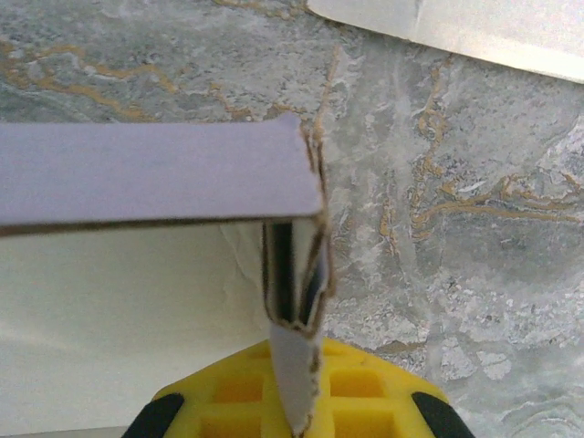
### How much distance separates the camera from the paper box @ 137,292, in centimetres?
Roughly 12cm.

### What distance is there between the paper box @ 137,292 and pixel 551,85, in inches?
Around 6in.

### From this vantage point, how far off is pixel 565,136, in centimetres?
Approximately 13cm.

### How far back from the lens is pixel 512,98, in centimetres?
Close to 13cm.

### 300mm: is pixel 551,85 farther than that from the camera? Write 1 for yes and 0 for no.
0

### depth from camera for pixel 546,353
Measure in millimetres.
The camera is 147mm from pixel 546,353.

